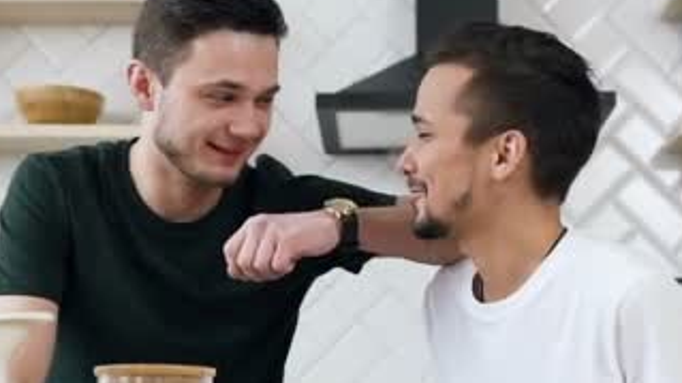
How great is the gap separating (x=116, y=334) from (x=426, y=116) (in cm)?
54

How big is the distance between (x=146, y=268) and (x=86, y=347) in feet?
0.47

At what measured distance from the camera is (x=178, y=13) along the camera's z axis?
218 cm

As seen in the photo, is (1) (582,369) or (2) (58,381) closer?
(1) (582,369)

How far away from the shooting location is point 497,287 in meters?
1.87

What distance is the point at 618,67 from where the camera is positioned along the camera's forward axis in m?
3.37

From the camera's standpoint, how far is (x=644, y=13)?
3.38 m

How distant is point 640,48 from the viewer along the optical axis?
11.1ft

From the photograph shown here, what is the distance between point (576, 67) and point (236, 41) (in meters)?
0.51

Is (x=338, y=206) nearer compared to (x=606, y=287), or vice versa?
(x=606, y=287)

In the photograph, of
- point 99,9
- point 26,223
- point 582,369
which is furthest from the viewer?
point 99,9

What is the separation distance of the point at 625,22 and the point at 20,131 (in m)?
1.43

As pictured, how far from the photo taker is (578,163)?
78.4 inches

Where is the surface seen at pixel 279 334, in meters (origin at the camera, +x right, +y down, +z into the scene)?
(-0.09, 0.21, 2.13)

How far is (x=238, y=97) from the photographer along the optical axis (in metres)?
2.14

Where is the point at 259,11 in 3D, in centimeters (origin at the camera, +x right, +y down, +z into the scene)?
(-12, -27, 217)

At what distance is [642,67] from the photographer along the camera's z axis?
3366 millimetres

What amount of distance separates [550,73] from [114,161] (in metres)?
0.68

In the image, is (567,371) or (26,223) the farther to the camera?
(26,223)

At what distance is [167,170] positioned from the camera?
84.7 inches

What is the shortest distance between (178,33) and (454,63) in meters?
0.45

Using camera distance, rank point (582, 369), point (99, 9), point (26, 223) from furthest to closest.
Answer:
1. point (99, 9)
2. point (26, 223)
3. point (582, 369)

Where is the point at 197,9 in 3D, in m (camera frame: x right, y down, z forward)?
(-0.22, -0.27, 2.16)
